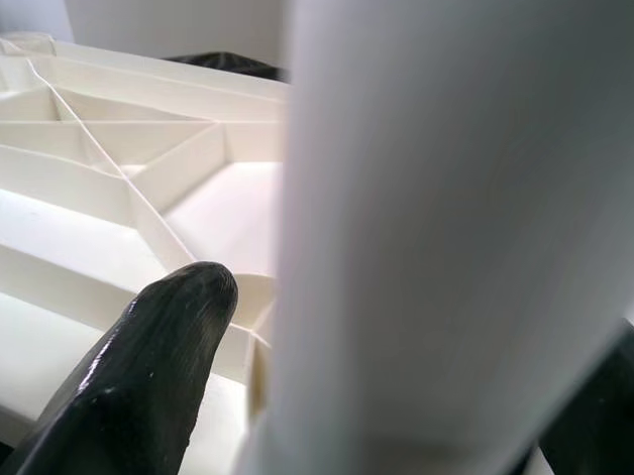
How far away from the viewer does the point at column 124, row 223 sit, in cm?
approximately 21.8 centimeters
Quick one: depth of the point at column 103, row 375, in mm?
approximately 56 millimeters
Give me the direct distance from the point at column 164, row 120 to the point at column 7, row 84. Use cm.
approximately 14.5 centimeters
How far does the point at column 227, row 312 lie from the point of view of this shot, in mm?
approximately 91 millimeters
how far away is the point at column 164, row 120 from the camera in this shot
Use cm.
approximately 30.0 centimeters
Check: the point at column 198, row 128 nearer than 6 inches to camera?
nope
